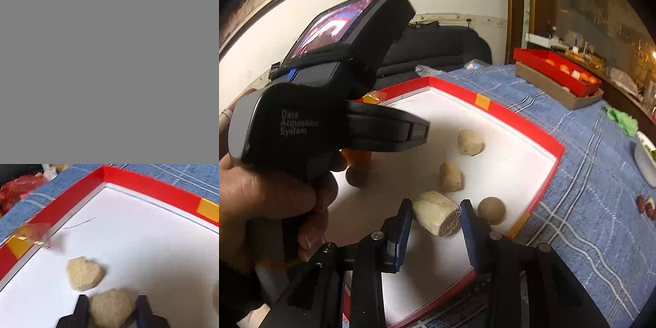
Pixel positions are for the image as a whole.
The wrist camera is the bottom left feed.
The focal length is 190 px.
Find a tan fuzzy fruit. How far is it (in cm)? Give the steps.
Location: (112, 309)
Endpoints: (93, 318), (133, 303)
Span in the image = √((133 − 93)² + (318 − 303)²) = 43 px
Physical span ≈ 2.6 cm
Distance from the camera = focal length × physical span / span in the image = 190 × 2.6 / 43 = 11.5 cm
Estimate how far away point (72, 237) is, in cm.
16.7
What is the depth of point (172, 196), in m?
0.18
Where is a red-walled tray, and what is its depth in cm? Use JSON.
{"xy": [169, 189], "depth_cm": 17.3}
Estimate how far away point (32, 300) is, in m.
0.13
